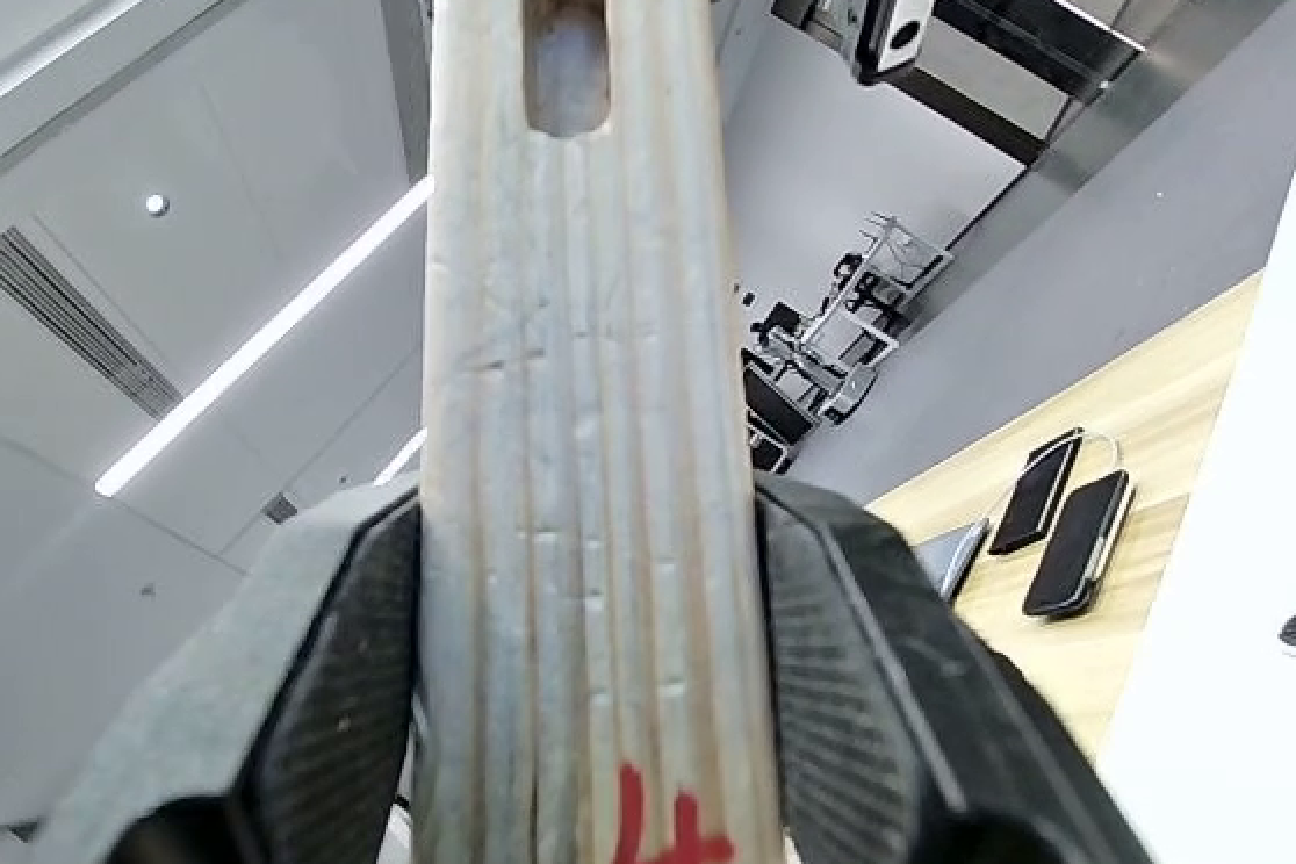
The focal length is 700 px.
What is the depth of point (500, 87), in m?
0.091
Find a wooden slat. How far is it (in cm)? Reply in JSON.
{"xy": [591, 639], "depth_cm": 7.7}
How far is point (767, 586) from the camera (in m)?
0.080
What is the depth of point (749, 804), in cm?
7.4
